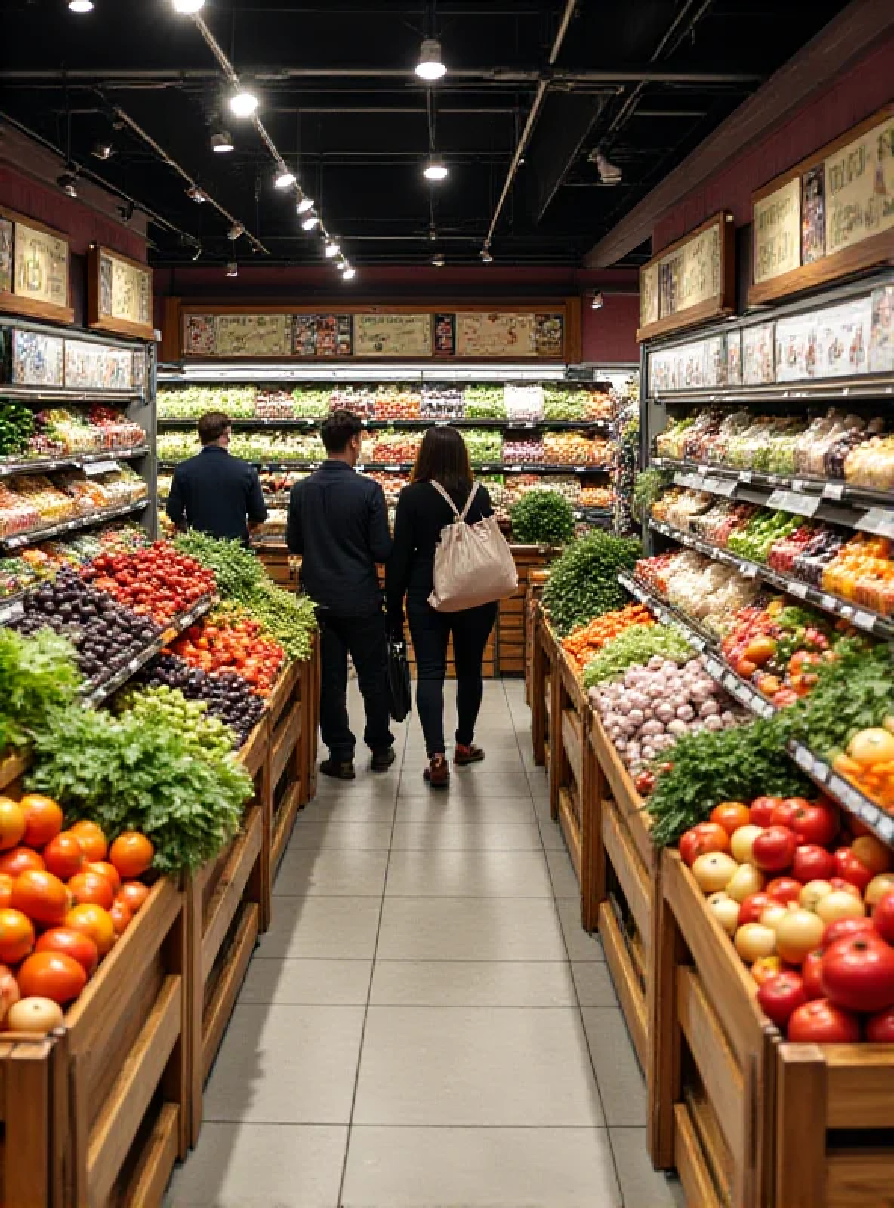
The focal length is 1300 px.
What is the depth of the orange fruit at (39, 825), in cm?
312.9
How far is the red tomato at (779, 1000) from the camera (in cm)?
257.6
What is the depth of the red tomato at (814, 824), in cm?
325.2
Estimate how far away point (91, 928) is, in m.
2.932
